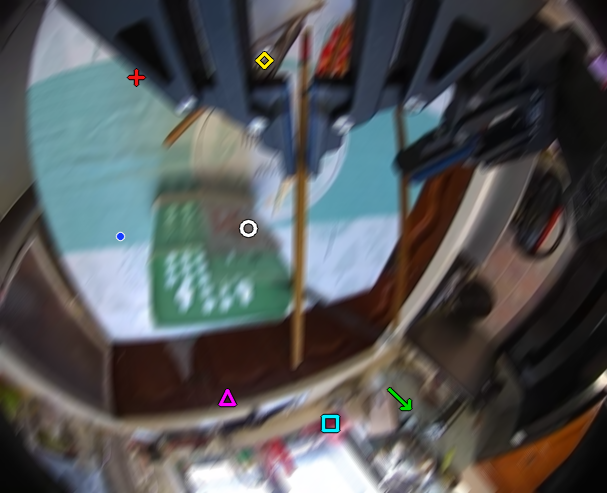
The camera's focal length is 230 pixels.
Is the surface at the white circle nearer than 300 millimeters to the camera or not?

Yes

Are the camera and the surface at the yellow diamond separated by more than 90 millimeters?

Yes

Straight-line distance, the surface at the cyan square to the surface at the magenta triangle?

827 millimeters

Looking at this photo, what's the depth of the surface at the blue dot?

228 millimeters

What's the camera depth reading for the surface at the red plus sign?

143 millimeters

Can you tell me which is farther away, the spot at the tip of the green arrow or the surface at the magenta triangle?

The spot at the tip of the green arrow

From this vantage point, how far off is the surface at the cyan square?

1045 millimeters

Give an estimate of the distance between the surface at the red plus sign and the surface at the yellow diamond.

133 millimeters

